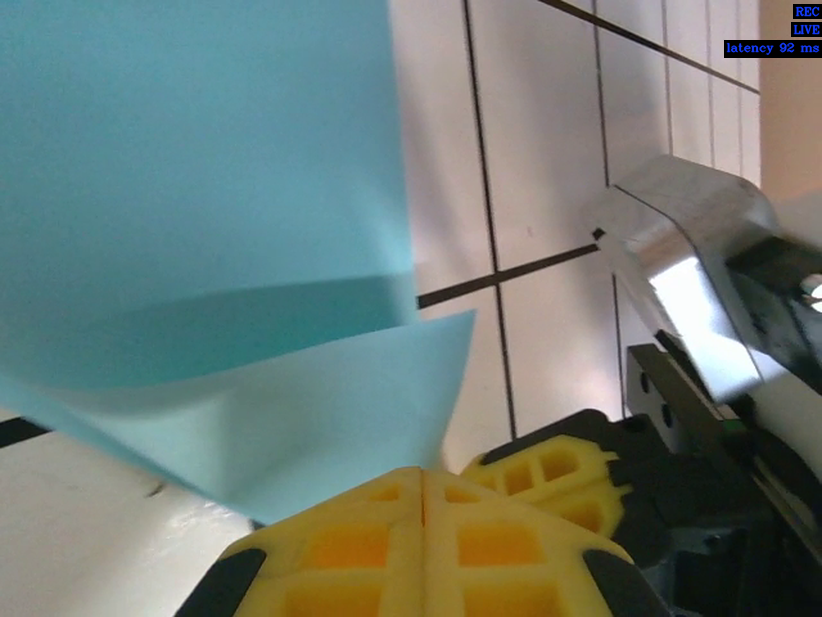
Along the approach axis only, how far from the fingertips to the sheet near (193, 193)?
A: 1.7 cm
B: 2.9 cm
B
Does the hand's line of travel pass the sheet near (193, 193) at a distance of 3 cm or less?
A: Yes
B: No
B
